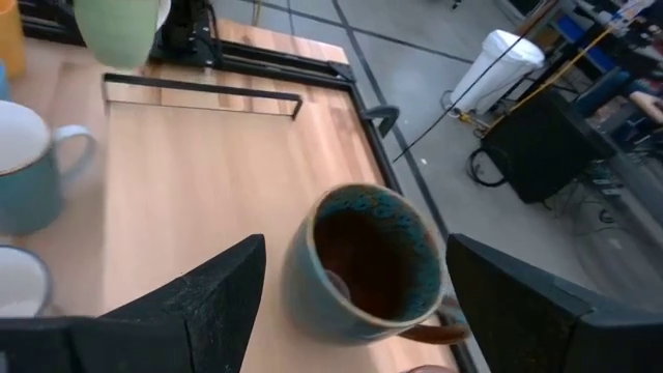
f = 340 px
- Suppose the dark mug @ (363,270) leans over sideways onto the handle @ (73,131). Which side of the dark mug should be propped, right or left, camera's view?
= left
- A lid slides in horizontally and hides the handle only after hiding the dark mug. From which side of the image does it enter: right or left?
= right
